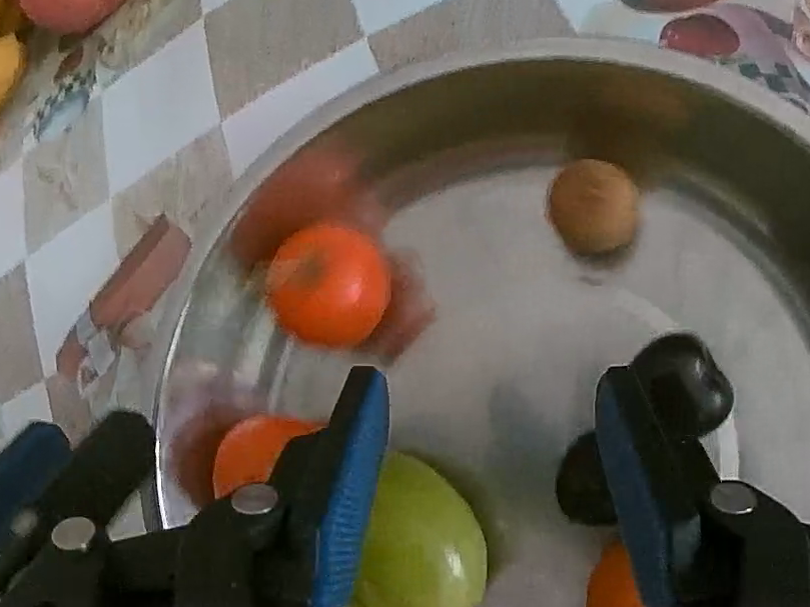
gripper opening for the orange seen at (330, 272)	34 mm
